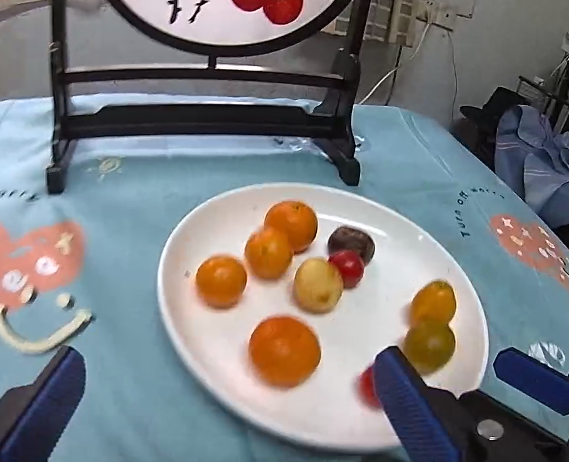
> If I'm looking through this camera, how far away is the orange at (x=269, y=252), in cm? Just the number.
28.7
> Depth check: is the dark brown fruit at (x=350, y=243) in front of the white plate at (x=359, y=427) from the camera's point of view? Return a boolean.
false
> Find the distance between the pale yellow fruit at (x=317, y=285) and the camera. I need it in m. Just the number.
0.267
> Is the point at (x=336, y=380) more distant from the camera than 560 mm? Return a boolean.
false
